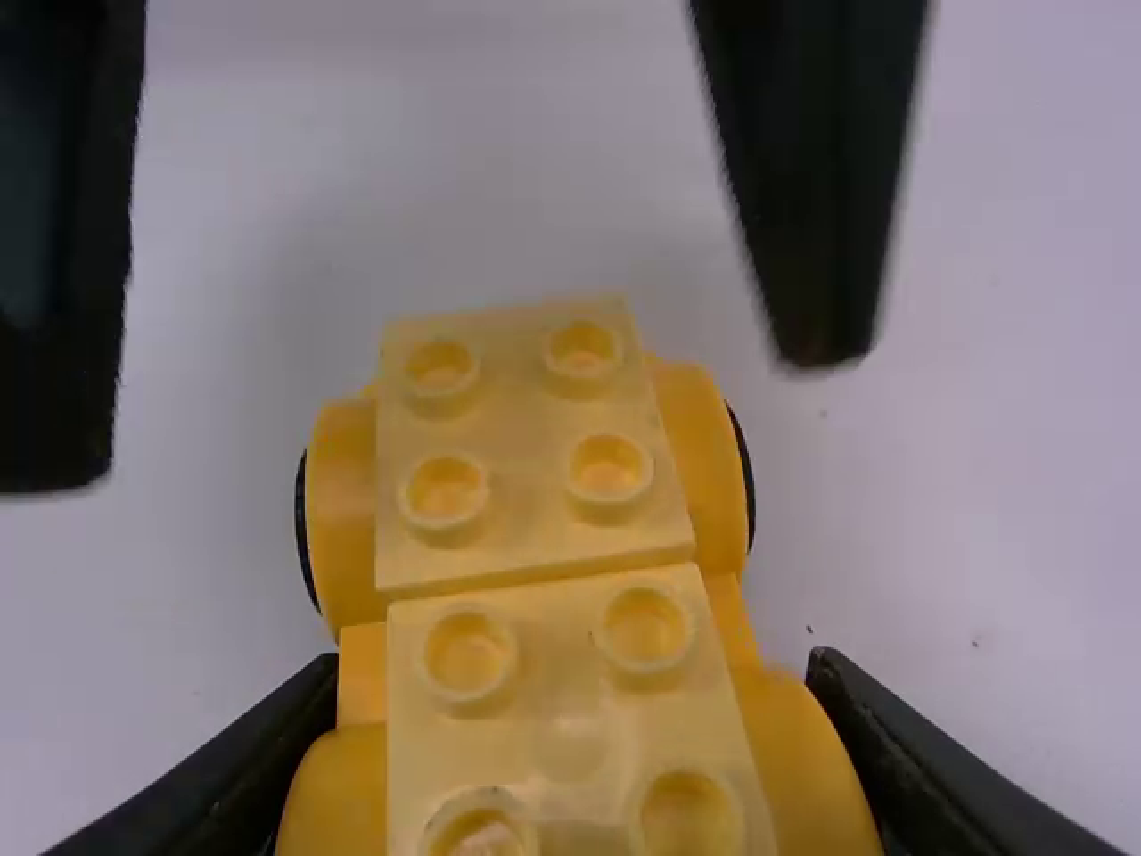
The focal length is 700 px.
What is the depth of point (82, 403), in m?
0.06
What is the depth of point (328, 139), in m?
0.19
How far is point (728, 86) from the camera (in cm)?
6.6
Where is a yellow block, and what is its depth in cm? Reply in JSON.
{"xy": [564, 717], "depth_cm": 6.4}
